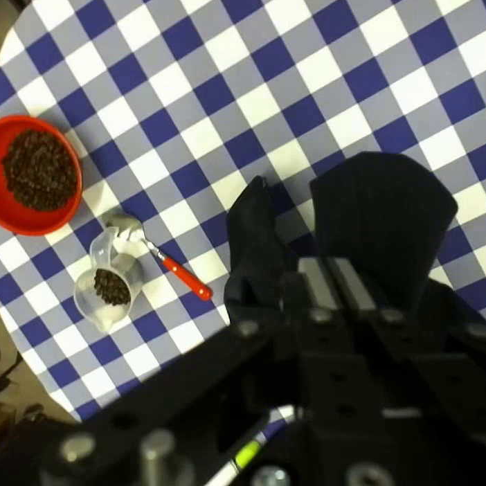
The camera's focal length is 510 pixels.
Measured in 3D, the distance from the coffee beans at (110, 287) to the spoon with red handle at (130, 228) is 0.092 metres.
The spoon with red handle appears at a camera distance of 0.729 metres.
